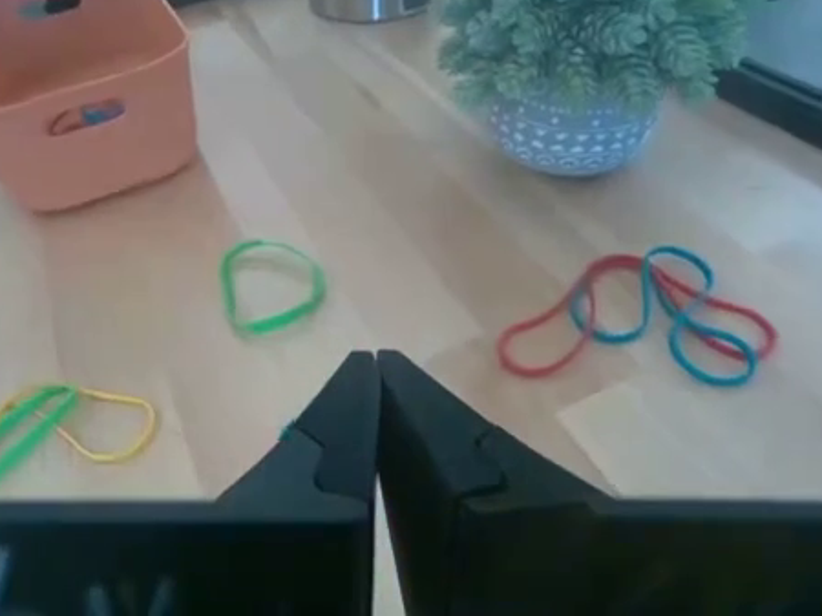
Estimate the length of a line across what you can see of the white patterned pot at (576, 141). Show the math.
True size ≈ 7.8 cm
Edges: (494, 133), (643, 145)
Size in pixels = √((643 − 494)² + (145 − 133)²) = 149 px
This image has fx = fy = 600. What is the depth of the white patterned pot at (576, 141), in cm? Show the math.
Depth = focal length × true size / size in pixels = 600 × 7.8 / 149 = 31.4 cm
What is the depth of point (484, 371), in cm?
25.9
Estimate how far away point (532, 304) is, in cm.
28.3
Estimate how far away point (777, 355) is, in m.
0.250
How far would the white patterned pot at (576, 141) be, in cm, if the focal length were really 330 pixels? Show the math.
Depth = focal length × true size / size in pixels = 330 × 7.8 / 149 = 17.3 cm
